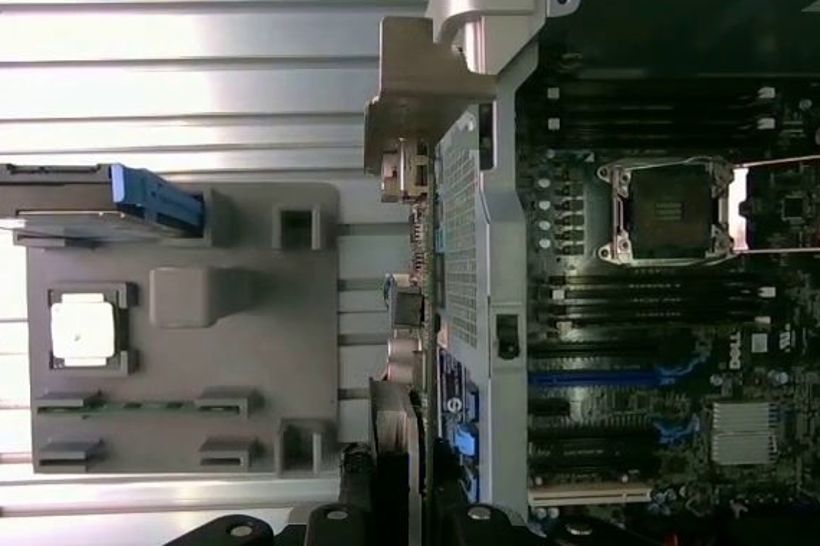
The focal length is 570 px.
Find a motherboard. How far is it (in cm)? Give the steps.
Pixel: (678, 196)
Opposite edges: (676, 81), (676, 516)
Size in pixels = 516 - 81 = 435 px
Physical size ≈ 30.7 cm
Depth = focal length · physical size / size in pixels = 570 · 30.7 / 435 = 40.2 cm
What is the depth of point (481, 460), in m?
0.26
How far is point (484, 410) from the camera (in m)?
0.26
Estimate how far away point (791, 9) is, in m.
0.27
